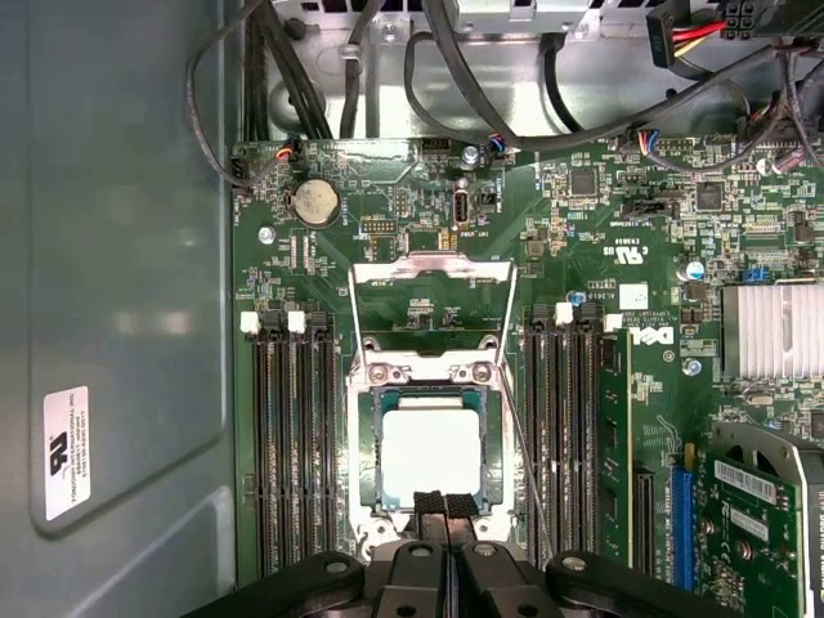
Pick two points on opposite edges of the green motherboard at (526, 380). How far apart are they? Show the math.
Physical span ≈ 18.3 cm
Edges: (525, 549), (529, 152)
Span in pixels = √((529 - 525)² + (549 - 152)²) = 397 px
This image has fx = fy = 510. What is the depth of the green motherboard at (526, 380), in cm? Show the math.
Distance = focal length × physical span / span in pixels = 510 × 18.3 / 397 = 23.5 cm
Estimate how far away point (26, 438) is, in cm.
11.2
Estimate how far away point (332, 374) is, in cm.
23.3
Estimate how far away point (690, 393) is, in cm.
23.3
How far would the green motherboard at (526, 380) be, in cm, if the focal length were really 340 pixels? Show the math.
Distance = focal length × physical span / span in pixels = 340 × 18.3 / 397 = 15.7 cm
